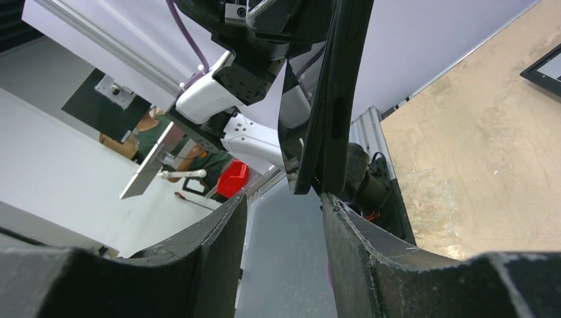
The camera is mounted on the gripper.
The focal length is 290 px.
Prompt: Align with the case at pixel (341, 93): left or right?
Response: Right, judging by the image.

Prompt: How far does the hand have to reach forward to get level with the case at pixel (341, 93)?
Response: That'd be 13 millimetres.

